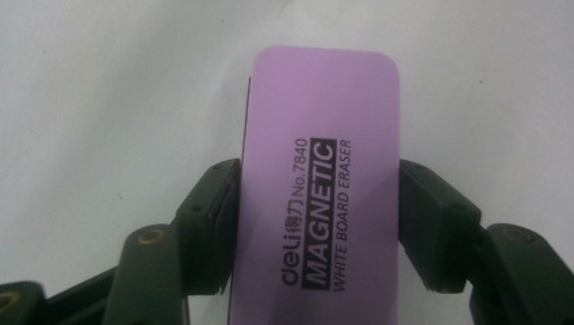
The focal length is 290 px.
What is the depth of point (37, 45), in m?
0.127
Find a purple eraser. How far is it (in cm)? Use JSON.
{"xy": [316, 274], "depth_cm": 7.6}
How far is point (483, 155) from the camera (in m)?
0.123
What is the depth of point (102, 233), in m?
0.116
